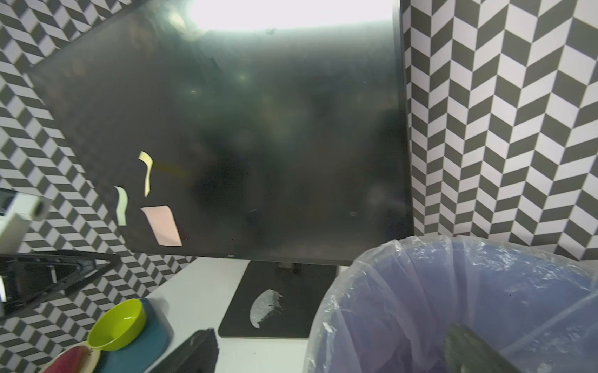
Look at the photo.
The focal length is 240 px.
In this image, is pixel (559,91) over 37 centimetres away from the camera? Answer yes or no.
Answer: no
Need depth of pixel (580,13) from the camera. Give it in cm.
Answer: 20.5
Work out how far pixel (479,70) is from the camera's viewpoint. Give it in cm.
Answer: 27.2
